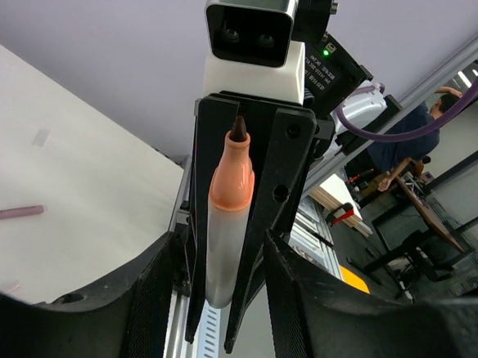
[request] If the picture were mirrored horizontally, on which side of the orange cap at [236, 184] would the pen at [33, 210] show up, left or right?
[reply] right
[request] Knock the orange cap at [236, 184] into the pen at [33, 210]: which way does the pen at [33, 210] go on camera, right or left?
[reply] left
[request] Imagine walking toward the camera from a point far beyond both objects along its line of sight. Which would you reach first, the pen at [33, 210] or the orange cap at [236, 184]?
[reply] the pen
